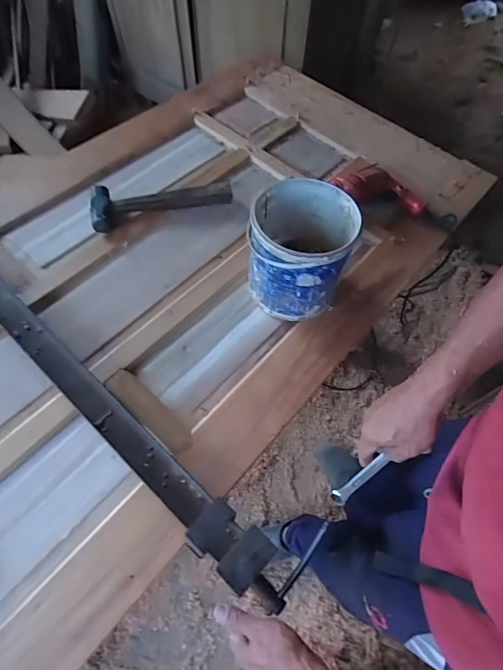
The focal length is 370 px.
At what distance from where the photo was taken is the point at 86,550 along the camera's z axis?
1.677 feet

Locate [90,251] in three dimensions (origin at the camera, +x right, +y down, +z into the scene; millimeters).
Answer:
(-334, -173, 768)

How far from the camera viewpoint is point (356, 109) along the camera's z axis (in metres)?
1.052

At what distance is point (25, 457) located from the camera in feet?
1.878

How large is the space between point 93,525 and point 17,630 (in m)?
0.138

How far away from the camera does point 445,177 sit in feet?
3.114

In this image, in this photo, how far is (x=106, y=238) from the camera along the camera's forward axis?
30.79 inches

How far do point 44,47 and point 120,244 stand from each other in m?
1.928

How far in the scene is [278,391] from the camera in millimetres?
625

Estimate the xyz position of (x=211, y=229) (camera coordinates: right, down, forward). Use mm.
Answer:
(-89, -233, 818)

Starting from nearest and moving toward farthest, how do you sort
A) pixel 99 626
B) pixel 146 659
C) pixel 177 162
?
pixel 99 626
pixel 177 162
pixel 146 659

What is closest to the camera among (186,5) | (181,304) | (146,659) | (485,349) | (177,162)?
(485,349)

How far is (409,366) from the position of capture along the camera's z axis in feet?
4.646

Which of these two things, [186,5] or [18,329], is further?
[186,5]

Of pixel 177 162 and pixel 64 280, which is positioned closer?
pixel 64 280

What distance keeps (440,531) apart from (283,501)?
0.789 metres

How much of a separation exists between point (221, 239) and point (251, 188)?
0.186 metres

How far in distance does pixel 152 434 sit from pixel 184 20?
1861mm

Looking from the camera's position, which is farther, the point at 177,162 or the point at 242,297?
the point at 177,162

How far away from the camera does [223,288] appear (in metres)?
0.746

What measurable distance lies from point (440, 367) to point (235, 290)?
17.66 inches

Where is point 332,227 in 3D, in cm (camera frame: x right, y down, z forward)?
(15.2, -20.4, 69.9)

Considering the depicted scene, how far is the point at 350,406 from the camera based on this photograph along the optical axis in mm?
1348
